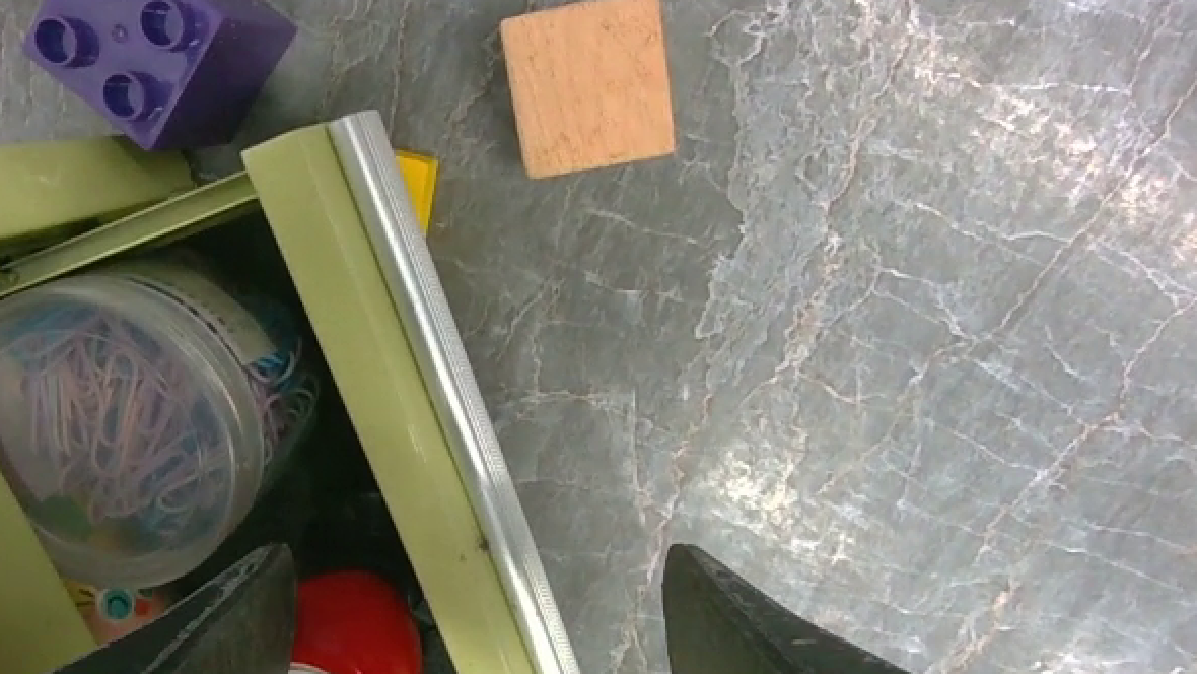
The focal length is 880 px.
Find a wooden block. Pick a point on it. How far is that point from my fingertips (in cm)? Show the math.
Where the fingertips would meet: at (479, 569), depth ≈ 14.9 cm
Wooden block: at (587, 59), depth ≈ 16.4 cm
Forward = object depth - fingertip depth = 16.4 - 14.9 = 1.5 cm
Right of the fingertips ≈ 2.0 cm
Down from the fingertips ≈ -9.4 cm
Total distance = √(forward² + right² + down²) = √(1.5² + 2.0² + (-9.4)²) = 9.7 cm
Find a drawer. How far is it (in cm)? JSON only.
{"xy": [313, 201], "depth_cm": 13.6}
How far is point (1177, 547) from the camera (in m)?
0.212
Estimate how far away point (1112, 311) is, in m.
0.194
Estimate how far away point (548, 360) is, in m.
0.219
